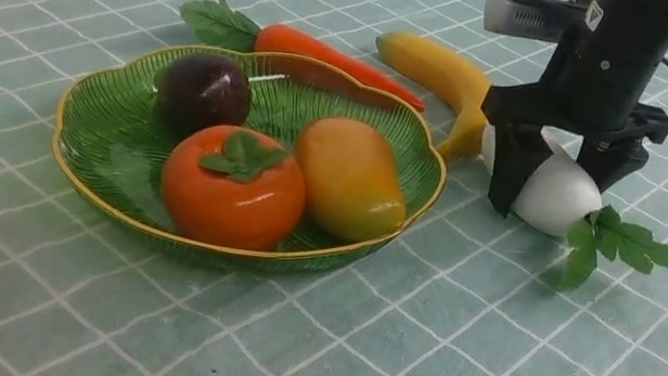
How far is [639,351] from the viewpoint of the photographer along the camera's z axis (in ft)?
2.01

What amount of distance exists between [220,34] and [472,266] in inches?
12.10

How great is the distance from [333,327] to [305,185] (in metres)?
0.09

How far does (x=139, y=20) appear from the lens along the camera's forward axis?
89.9cm

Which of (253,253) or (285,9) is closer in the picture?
(253,253)

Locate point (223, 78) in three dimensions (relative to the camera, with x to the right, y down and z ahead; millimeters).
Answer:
(-72, -73, 658)

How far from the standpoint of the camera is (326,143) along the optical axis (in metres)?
0.61

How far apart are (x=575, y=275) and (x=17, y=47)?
47.8 cm

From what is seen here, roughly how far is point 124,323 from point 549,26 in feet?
1.07

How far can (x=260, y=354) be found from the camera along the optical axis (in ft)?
1.84

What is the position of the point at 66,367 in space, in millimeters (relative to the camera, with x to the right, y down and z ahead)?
(-137, 92, 530)

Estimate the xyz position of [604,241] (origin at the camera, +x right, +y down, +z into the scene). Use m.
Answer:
(0.180, 0.036, 0.641)

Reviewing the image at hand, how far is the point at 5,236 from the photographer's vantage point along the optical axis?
61.1cm

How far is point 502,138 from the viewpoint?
0.64m

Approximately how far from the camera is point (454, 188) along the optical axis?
734 millimetres

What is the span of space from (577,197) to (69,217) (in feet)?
1.06

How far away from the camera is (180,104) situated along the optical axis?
65.7 cm

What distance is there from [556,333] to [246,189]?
0.716 feet

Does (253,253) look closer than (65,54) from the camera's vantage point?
Yes

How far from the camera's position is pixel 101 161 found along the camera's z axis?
657mm

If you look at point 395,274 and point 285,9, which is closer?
point 395,274
